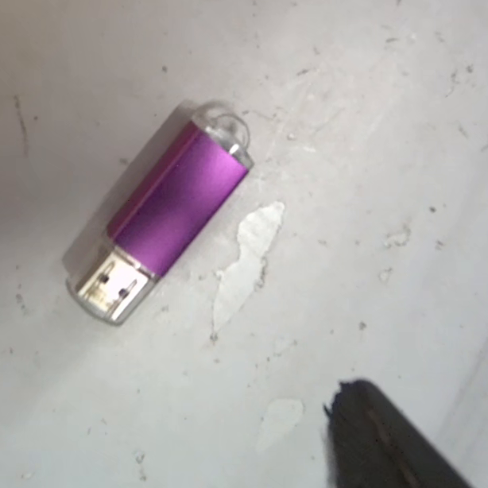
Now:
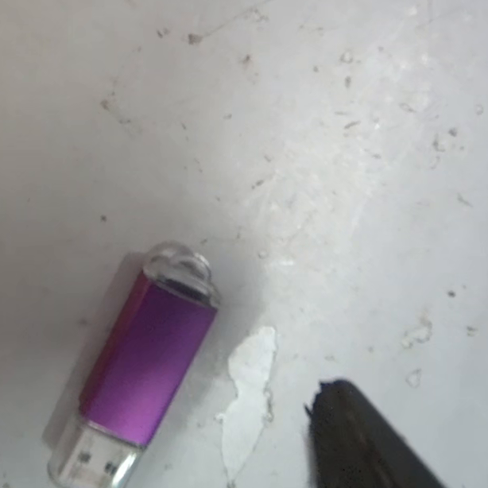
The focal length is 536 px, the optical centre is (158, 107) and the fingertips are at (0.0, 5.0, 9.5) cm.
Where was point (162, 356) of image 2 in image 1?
[192, 203]
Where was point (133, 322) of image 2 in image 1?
[175, 165]
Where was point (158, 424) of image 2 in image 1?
[172, 264]
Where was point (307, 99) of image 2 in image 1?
[362, 7]
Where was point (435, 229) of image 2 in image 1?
[435, 150]
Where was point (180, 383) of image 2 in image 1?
[198, 232]
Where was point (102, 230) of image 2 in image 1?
[161, 80]
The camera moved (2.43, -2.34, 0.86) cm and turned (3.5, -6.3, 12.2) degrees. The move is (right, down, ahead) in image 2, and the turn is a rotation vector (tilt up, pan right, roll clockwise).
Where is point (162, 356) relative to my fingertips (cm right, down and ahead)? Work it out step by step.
In image 1: (192, 203)
Lens distortion: small
Corrected for the turn = (192, 203) rotated by (-3.5, 6.3, -12.2) degrees = (276, 223)
Disparity in y = 223 - 356 = -133 px
Pixels from centre = 223 - 107 = 116 px
Depth = (focal length * move down - pixels from centre * move ahead) / disparity = (536 * (-2.34) - 116 * 0.86) / (-133) = (-1254.24 - 99.76) / (-133) = -1354 / (-133) = 10.2 cm
Right of the camera ~ 0.1 cm
Down from the camera ~ 4.4 cm
Offset = (right, down, depth) - fingertips = (0.1, 4.4, 10.2) - (0.0, 5.0, 9.5) = (0.1, -0.6, 0.7) cm
Between the fingers? maybe
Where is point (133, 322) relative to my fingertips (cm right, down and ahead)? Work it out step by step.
In image 1: (175, 165)
Lens distortion: small
Corrected for the turn = (175, 165) rotated by (-3.5, 6.3, -12.2) degrees = (250, 188)
Disparity in y = 188 - 322 = -134 px
Pixels from centre = 188 - 107 = 81 px
Depth = (focal length * move down - pixels from centre * move ahead) / disparity = (536 * (-2.34) - 81 * 0.86) / (-134) = (-1254.24 - 69.66) / (-134) = -1323.9 / (-134) = 9.9 cm
Right of the camera ~ -0.5 cm
Down from the camera ~ 3.7 cm
Offset = (right, down, depth) - fingertips = (-0.5, 3.7, 9.9) - (0.0, 5.0, 9.5) = (-0.5, -1.3, 0.4) cm
Between the fingers? maybe
